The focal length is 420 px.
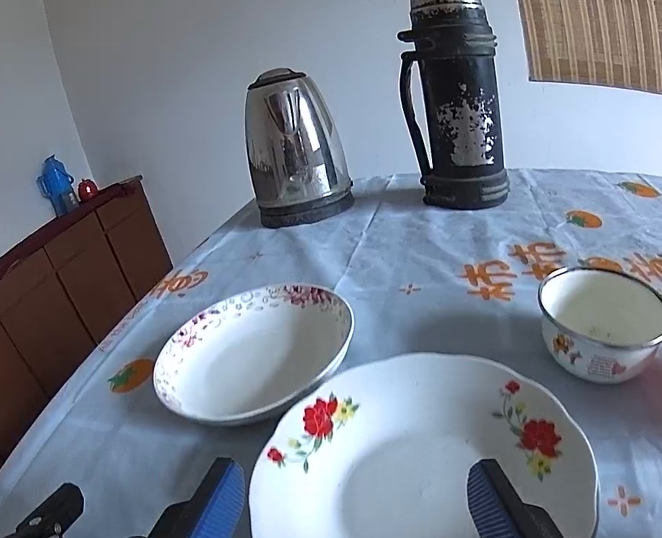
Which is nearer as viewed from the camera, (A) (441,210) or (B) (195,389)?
(B) (195,389)

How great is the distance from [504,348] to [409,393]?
10.8 centimetres

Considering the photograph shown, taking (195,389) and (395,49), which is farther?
(395,49)

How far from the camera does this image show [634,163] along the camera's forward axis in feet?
4.92

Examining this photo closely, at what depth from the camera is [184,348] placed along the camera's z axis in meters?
0.36

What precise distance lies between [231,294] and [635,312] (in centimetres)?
42.2

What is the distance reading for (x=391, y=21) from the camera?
5.189 feet

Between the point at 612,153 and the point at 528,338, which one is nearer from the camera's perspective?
the point at 528,338

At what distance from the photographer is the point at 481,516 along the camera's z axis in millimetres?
89

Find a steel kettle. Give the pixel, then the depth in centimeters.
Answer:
(295, 147), 62.0 centimeters

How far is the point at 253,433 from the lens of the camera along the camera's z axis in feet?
0.91

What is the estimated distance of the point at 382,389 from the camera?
24.6cm

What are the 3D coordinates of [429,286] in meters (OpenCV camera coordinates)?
(0.098, 0.016, 0.406)

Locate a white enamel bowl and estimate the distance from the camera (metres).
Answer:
(606, 323), 0.288 metres

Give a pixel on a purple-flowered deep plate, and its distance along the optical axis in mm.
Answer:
(255, 350), 367 mm

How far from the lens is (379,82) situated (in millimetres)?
1737

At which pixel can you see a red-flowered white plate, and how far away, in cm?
[404,486], 20.6 cm

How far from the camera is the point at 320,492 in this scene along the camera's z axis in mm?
205

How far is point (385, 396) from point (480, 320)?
14.0cm

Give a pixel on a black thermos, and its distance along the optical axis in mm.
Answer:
(458, 100), 514 mm

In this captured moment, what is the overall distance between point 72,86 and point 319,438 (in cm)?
291.4

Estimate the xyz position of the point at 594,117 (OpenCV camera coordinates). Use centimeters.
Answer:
(112.7, -74.1, 149.7)
